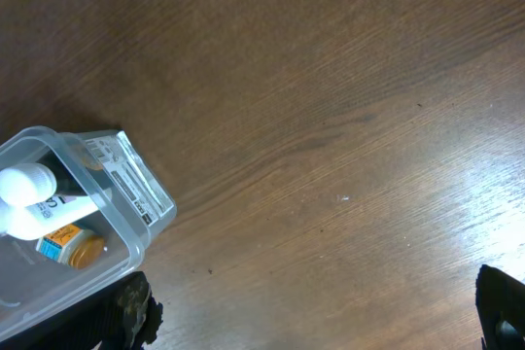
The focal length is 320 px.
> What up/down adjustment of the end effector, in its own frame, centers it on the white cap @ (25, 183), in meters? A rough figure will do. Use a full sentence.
For the arm to point straight at the white cap @ (25, 183), its up/down shift in the gripper's frame is 0.03 meters down.
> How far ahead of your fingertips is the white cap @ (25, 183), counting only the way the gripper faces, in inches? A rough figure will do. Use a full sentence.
Depth-wise, along the approach, the white cap @ (25, 183) lies in front of the fingers by 5 inches.
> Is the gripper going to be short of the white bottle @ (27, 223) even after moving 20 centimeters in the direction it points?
No.
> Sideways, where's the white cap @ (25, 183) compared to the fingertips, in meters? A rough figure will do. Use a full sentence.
To be in line with the white cap @ (25, 183), the fingertips should slide 0.20 meters left.
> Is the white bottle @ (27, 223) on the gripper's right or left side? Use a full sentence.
To line up with the white bottle @ (27, 223), the gripper must shift left.
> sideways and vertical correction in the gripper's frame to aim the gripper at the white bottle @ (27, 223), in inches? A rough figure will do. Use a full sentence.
The in-plane displacement from the gripper axis to the white bottle @ (27, 223) amounts to 9 inches left and 3 inches down.
